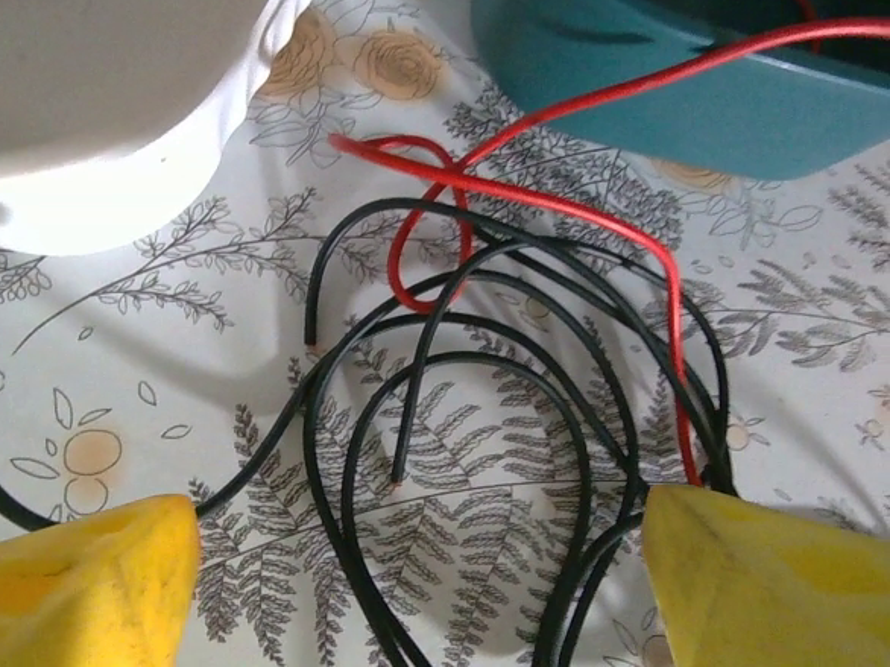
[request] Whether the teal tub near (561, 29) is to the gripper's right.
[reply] Yes
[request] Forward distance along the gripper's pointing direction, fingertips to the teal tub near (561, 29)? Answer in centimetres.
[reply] About 9.4 centimetres along the axis.
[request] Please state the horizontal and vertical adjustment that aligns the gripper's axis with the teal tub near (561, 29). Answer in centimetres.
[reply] You'd move 3.6 centimetres to the right and 6.9 centimetres up.
